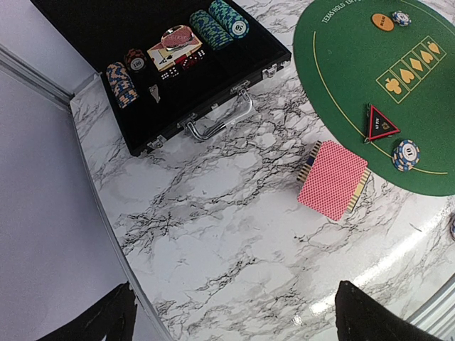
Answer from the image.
finger alignment to the black case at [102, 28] (cm; count right and down as positive):
[-22.3, -18.3]
end effector to the black-red triangular marker axial (cm):
25.1
the black-red triangular marker lateral side relative to the gripper:
right
